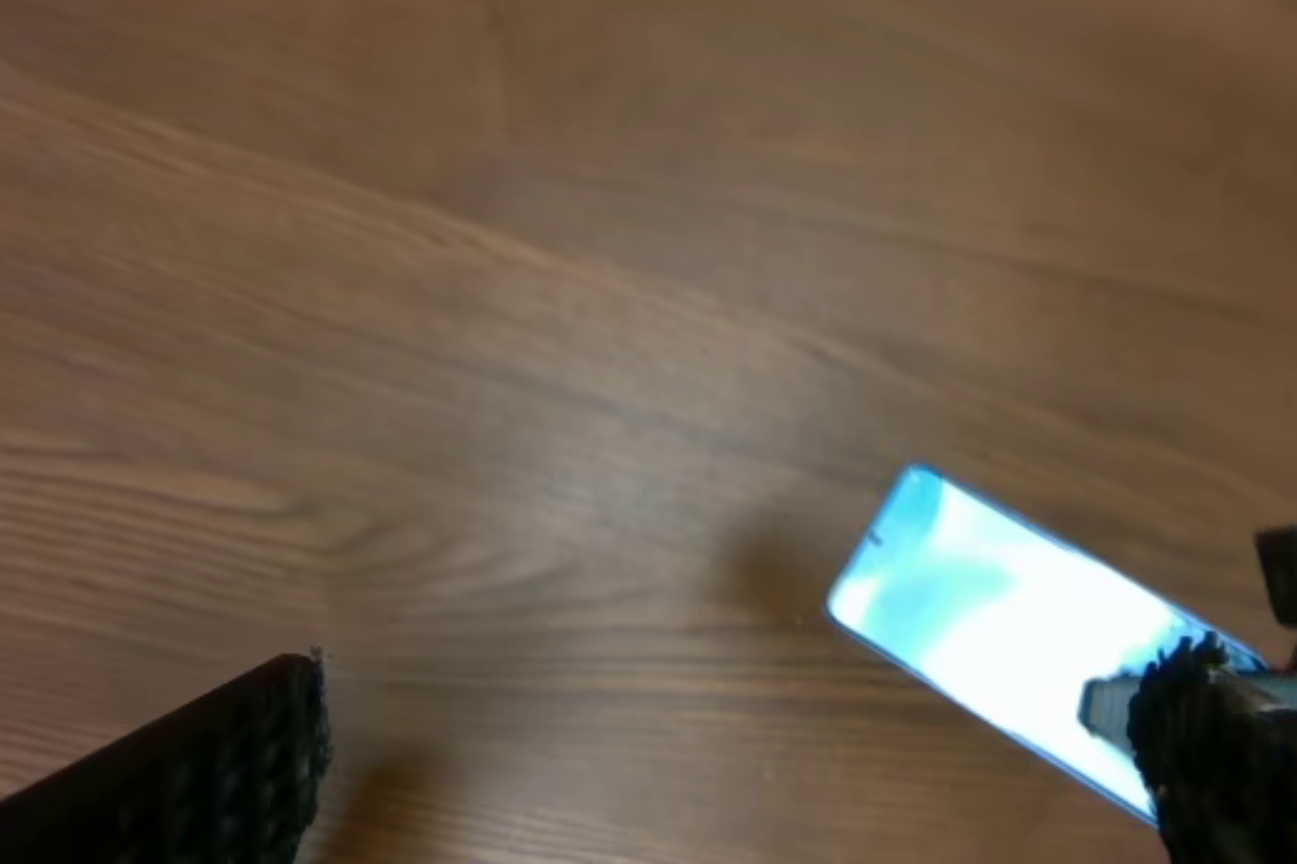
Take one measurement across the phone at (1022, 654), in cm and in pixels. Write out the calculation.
Physical size ≈ 7.5 cm
Edge pixels: (985, 716), (1084, 554)
Size in pixels = √((1084 - 985)² + (716 - 554)²) = 190 px
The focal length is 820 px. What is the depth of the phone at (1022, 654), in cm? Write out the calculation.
Distance = focal length · physical size / size in pixels = 820 · 7.5 / 190 = 32.4 cm
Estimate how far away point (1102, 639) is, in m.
0.313
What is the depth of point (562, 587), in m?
0.425
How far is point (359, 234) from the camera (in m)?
0.422
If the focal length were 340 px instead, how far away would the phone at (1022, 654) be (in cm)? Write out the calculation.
Distance = focal length · physical size / size in pixels = 340 · 7.5 / 190 = 13.4 cm
